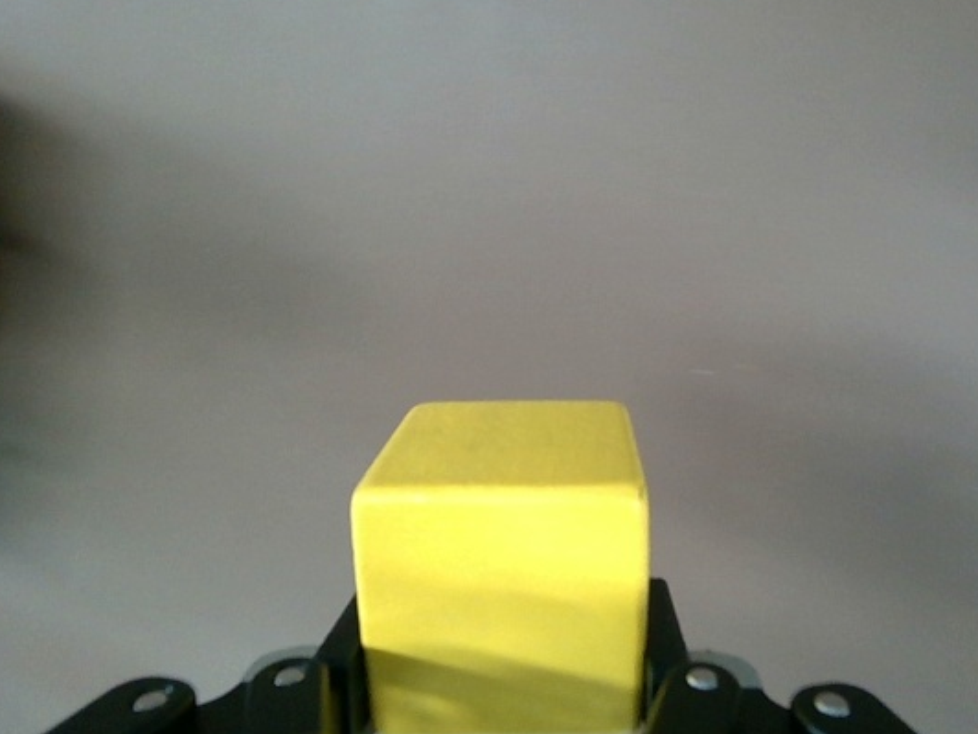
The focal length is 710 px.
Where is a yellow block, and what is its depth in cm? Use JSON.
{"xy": [499, 512], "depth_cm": 11.6}
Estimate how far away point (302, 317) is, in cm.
47.9
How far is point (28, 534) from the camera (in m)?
0.563
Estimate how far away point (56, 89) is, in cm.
46.5
